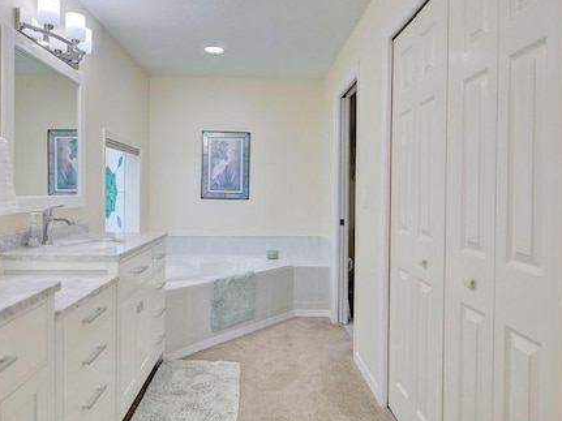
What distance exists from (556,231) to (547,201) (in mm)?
75

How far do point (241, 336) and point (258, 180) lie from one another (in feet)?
5.40

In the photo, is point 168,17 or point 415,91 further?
point 168,17

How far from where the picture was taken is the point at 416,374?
1.79 metres

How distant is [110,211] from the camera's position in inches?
126

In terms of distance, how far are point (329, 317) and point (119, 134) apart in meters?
2.44

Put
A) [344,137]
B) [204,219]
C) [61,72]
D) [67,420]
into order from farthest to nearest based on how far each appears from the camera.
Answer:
[204,219] → [344,137] → [61,72] → [67,420]

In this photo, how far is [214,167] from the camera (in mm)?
4110

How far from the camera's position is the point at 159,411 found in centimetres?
210

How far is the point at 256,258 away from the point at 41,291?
2.96 metres

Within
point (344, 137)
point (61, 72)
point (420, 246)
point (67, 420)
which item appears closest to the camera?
point (67, 420)

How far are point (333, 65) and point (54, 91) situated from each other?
240 centimetres

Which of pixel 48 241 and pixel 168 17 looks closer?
pixel 48 241

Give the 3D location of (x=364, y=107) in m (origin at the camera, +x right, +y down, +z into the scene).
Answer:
(0.53, -0.66, 2.48)

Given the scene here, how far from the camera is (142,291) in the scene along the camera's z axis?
210cm

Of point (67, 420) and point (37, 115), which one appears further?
point (37, 115)

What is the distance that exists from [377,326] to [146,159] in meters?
2.80

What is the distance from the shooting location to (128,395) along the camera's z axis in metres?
1.93

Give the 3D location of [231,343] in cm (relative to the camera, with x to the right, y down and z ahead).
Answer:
(-38, 102, 306)

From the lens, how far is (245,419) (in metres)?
2.06

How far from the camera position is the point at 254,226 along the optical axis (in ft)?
13.7

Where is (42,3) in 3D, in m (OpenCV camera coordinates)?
(-1.12, -0.97, 1.75)

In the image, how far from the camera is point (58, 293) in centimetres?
140
